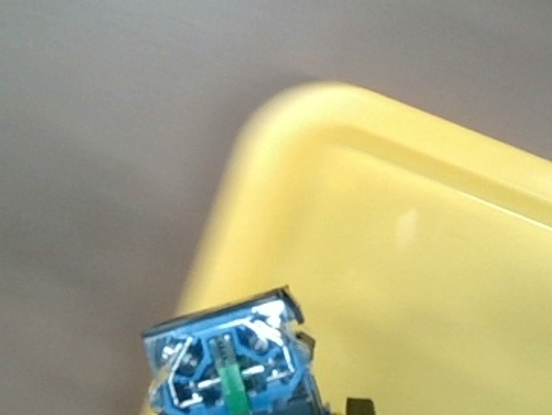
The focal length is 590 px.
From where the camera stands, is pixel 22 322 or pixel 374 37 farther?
pixel 22 322

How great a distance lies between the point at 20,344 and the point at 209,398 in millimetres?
190

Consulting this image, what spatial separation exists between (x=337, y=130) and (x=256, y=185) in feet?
0.123

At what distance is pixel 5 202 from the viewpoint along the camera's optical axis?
10.74 inches

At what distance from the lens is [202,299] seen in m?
0.255

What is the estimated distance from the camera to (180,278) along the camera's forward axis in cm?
27.0

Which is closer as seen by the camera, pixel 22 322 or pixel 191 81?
pixel 191 81

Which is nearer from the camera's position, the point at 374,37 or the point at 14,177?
the point at 374,37

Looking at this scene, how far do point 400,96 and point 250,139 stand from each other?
0.215 feet

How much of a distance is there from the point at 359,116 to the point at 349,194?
0.044 metres

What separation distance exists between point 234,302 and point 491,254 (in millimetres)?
155

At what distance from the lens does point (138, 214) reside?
0.876 feet

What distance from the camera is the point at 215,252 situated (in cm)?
24.9

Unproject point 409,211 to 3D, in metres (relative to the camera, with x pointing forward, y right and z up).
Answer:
(0.251, 0.057, -0.002)

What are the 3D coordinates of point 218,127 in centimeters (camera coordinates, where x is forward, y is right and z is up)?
(25.6, -2.4, 3.4)

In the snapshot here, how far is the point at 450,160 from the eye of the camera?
22.3 cm

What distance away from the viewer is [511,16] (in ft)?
0.770

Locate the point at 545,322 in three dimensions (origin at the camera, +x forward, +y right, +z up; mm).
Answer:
(252, 119, -51)

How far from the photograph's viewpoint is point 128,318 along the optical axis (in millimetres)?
276

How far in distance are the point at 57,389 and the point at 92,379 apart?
0.061 ft

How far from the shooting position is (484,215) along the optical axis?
24.8cm
